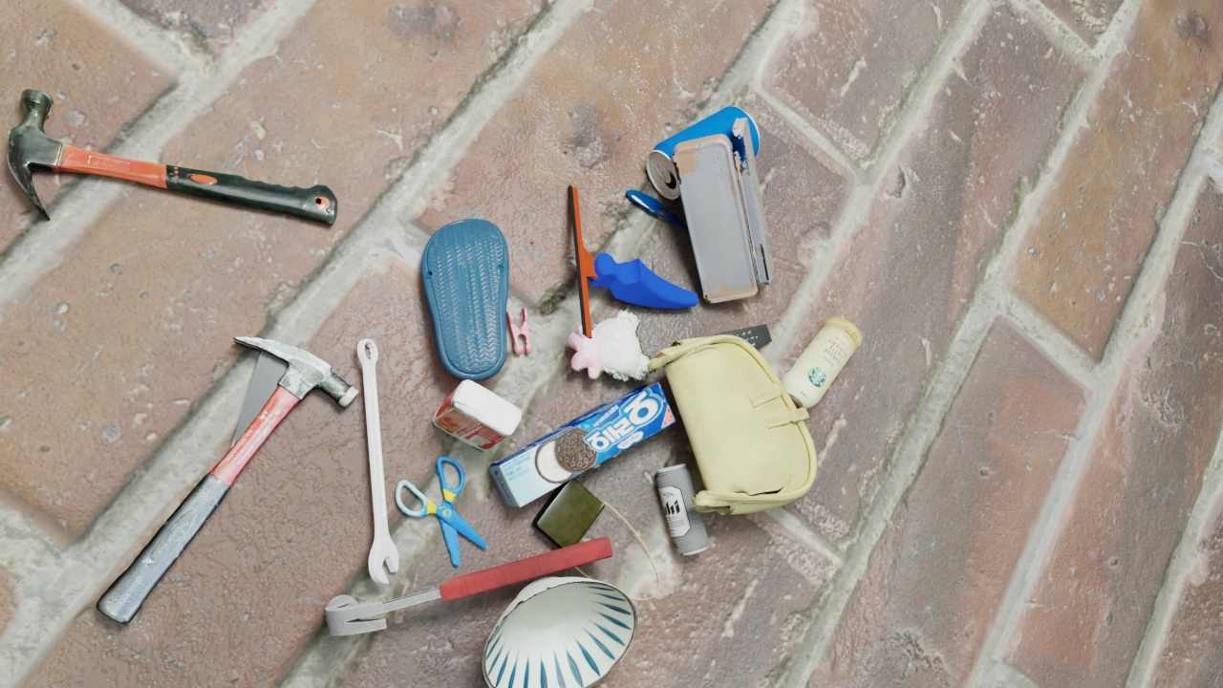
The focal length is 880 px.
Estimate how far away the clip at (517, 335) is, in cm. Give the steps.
Opposite edges: (521, 308), (527, 355)
Physical span across the line of sight ≈ 5.9 cm
Span in the image = √((527 - 521)² + (355 - 308)²) = 47 px
Distance = focal length · physical span / span in the image = 880 · 5.9 / 47 = 110.5 cm
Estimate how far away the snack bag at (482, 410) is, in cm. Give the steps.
Opposite edges: (446, 397), (509, 436)
Physical span across the line of sight ≈ 8.3 cm
Span in the image = √((509 - 446)² + (436 - 397)²) = 74 px
Distance = focal length · physical span / span in the image = 880 · 8.3 / 74 = 98.7 cm
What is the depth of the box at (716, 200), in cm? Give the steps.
Opposite edges: (710, 135), (740, 299)
Physical span across the line of sight ≈ 21.5 cm
Span in the image = √((740 - 710)² + (299 - 135)²) = 167 px
Distance = focal length · physical span / span in the image = 880 · 21.5 / 167 = 113.3 cm
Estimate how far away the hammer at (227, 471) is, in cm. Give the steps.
Opposite edges: (97, 608), (335, 374)
Physical span across the line of sight ≈ 35.3 cm
Span in the image = √((335 - 97)² + (608 - 374)²) = 334 px
Distance = focal length · physical span / span in the image = 880 · 35.3 / 334 = 93.0 cm
